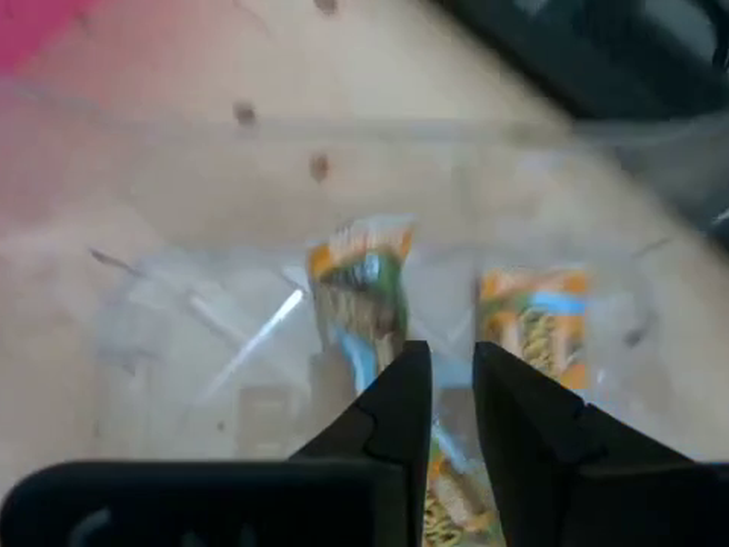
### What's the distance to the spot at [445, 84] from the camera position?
22.2 centimeters

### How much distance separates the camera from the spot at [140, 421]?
19.1 centimeters

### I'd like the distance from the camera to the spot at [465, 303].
20.0 centimeters

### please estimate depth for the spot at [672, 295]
20.4 centimeters

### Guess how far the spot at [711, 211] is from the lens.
20.2 centimeters

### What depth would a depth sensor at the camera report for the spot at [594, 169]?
21.6 centimeters

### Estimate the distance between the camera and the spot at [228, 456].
18.9 centimeters

